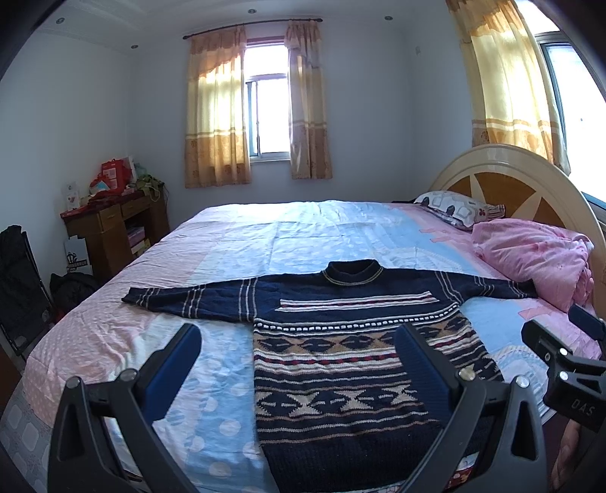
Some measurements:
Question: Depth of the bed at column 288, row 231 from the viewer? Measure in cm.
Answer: 103.2

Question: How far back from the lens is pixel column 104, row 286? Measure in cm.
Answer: 62.3

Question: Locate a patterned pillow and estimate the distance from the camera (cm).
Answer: column 455, row 209, 109.2 cm

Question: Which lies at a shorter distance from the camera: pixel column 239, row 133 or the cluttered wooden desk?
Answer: cluttered wooden desk

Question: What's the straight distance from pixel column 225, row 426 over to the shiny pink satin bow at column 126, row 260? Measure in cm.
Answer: Shiny pink satin bow not found.

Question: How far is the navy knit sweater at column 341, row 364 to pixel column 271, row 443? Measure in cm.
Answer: 18.2

